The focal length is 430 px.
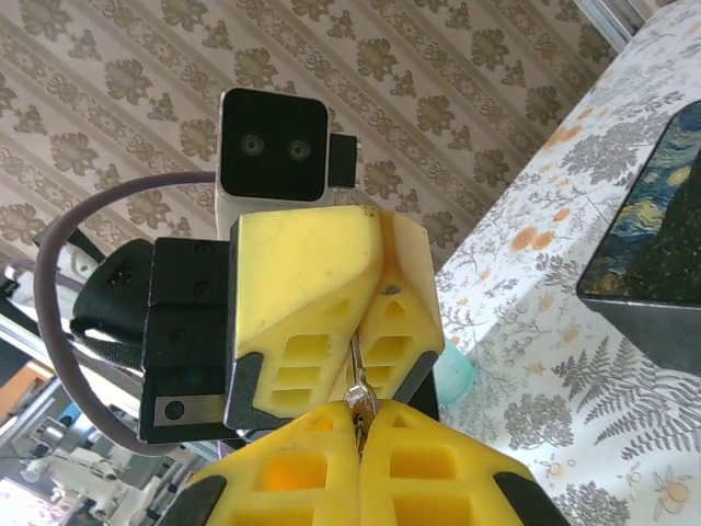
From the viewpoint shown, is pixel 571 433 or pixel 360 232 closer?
pixel 360 232

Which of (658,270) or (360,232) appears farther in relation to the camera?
(658,270)

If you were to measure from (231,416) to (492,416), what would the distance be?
34.0cm

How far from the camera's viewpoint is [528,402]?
1.216ft

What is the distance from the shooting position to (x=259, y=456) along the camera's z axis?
0.228 feet

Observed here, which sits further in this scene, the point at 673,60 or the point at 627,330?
the point at 673,60

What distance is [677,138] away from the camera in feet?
0.97

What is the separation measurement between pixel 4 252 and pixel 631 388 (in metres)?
0.86

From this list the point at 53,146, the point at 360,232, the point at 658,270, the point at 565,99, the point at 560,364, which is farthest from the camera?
the point at 565,99

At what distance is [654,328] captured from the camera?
9.85 inches

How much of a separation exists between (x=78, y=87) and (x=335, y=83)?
39.8 centimetres

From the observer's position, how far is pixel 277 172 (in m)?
0.17

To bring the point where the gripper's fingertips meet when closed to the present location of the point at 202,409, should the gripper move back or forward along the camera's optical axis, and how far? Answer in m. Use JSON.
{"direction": "forward", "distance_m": 0.046}

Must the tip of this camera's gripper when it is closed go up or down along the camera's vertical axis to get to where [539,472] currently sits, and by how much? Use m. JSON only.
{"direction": "down", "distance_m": 0.122}

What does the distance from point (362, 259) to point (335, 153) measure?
108mm

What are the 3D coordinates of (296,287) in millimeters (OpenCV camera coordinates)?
(-12, 5, 86)

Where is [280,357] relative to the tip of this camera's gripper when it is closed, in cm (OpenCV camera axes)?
(-1.7, -1.4, 0.2)

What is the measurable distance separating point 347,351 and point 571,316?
1.181 ft

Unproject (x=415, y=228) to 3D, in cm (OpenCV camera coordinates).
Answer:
(1.4, -0.8, 9.9)

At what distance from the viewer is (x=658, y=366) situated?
296 mm

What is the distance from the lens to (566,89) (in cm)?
74.7

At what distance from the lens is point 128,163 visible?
68.2cm

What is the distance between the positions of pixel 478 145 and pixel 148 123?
0.55 metres

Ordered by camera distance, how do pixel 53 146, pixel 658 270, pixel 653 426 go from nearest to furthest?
pixel 658 270 < pixel 653 426 < pixel 53 146

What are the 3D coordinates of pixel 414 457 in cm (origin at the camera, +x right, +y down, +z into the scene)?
(1.0, 3.3, 7.2)

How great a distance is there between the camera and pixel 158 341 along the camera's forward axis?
0.14 meters

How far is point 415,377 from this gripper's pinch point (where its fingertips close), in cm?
2.6
